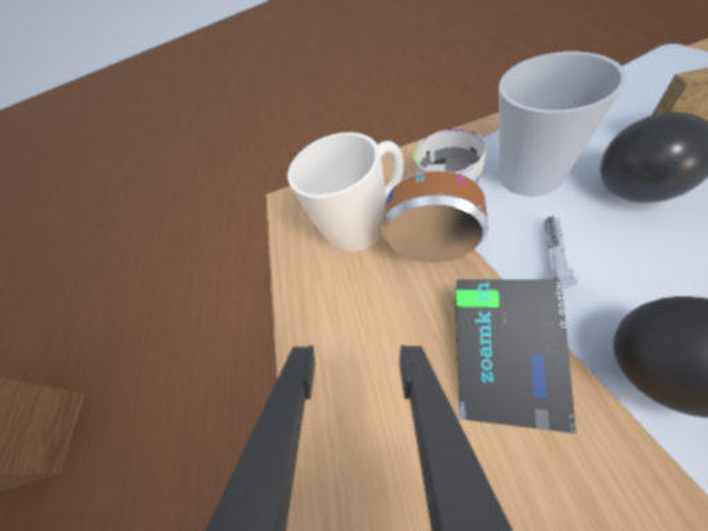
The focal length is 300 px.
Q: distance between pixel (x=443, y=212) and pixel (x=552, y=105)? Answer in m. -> 0.171
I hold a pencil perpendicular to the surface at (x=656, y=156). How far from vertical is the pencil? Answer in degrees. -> 51
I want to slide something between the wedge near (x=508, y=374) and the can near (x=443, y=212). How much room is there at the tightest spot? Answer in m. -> 0.035
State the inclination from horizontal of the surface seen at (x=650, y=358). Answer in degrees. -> 63
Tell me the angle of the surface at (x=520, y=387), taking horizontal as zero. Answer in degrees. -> 20
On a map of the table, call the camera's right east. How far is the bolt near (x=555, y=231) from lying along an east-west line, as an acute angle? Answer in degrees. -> 78
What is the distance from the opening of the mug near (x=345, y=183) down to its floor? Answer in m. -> 0.084
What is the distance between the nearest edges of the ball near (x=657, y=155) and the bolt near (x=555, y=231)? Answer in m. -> 0.046
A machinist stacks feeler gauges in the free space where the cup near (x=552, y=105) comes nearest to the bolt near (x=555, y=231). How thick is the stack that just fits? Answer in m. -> 0.036
